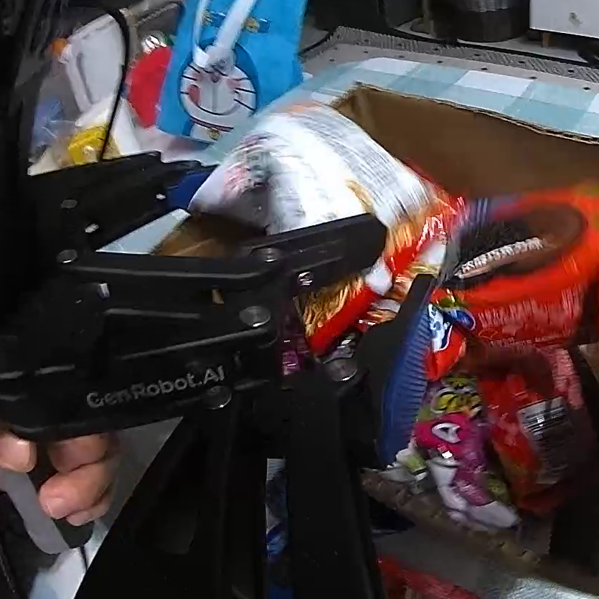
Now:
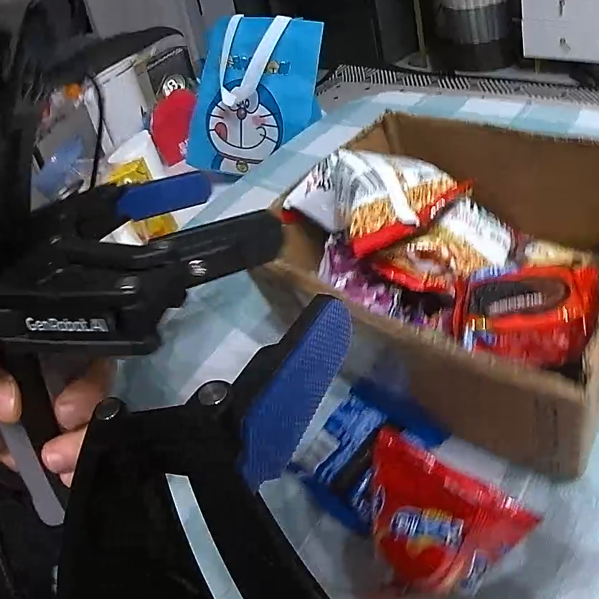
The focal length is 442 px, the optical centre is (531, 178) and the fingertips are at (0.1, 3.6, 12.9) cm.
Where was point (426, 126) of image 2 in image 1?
[405, 106]
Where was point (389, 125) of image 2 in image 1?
[358, 101]
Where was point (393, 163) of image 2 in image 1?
[343, 151]
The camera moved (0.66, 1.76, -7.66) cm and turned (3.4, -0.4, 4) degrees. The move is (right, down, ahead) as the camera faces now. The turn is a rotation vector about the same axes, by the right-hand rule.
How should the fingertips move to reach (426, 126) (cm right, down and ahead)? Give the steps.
Same point in image 1: (405, 106)
Lens distortion: small
Corrected for the turn = (405, 106) rotated by (-3.4, 0.4, -4) degrees = (405, 142)
Shift in x = 405 - 426 = -21 px
Pixels from centre = 405 - 531 = -126 px
Depth = (focal length * move right - pixels from centre * move ahead) / shift = (442 * 0.66 - (-126) * (-7.66)) / (-21) = (291.72 - 965.16) / (-21) = -673.44 / (-21) = 32.1 cm
Right of the camera ≈ -7.8 cm
Down from the camera ≈ -3.9 cm
From the fingertips = (right, down, depth) - fingertips = (-7.8, -3.9, 32.1) - (0.1, 3.6, 12.9) = (-7.9, -7.5, 19.2) cm
Between the fingers? no
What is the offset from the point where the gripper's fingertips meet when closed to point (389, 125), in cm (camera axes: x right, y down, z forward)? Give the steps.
Same point in image 1: (358, 101)
Lens distortion: too large to triangulate
Depth ≈ 33.4 cm
Right of the camera ≈ -11.2 cm
Down from the camera ≈ -4.2 cm
From the fingertips = (right, down, depth) - fingertips = (-11.2, -4.2, 33.4) - (0.1, 3.6, 12.9) = (-11.3, -7.8, 20.5) cm
Between the fingers? no
